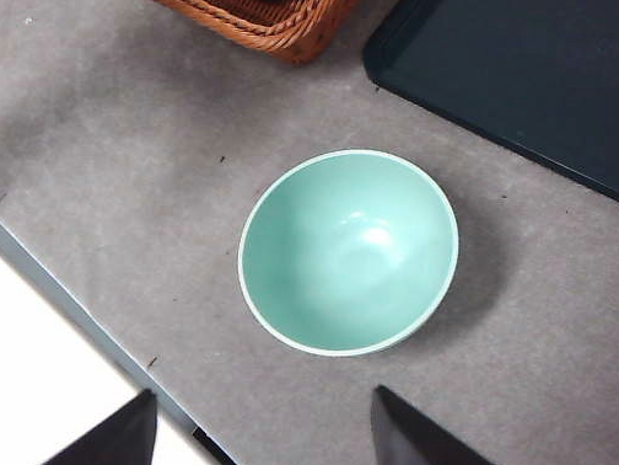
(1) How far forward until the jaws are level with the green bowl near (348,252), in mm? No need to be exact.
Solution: I'd say 232 millimeters.
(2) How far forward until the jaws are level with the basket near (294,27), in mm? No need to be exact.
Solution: I'd say 284 millimeters.
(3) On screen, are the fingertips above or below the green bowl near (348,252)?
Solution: In the image, the fingertips are below the green bowl near (348,252).
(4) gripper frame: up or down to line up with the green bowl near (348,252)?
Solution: For pointing at the green bowl near (348,252), the required vertical shift in the gripper's frame is down.
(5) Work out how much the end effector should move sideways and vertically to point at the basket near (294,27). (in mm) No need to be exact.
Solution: Translate 21 millimeters to the right and 89 millimeters up.
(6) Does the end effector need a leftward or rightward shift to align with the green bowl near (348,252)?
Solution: I'd say right.
